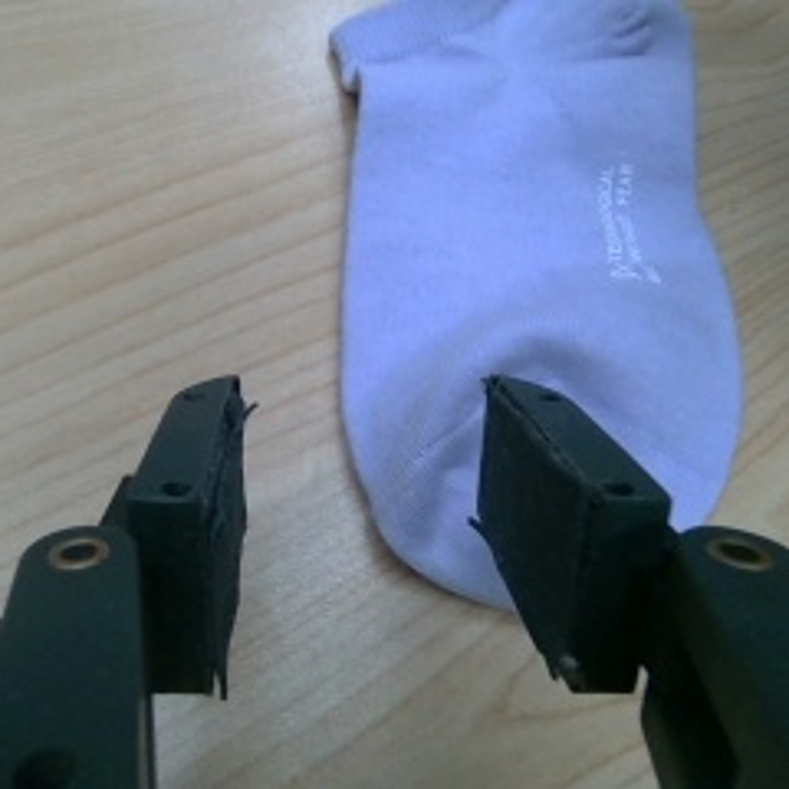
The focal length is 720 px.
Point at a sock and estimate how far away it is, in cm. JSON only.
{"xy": [534, 261], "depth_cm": 15.5}
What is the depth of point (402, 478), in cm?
11.3
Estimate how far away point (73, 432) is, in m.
0.139
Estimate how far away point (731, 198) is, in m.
0.173
